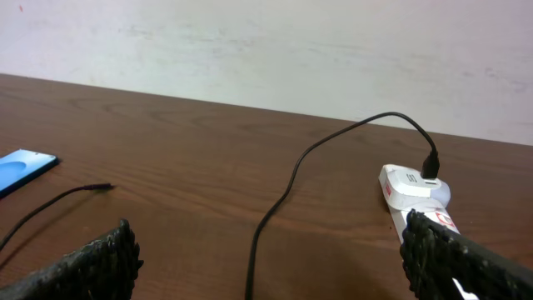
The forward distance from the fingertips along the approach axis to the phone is 262 mm.
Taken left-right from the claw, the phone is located 340 mm left.
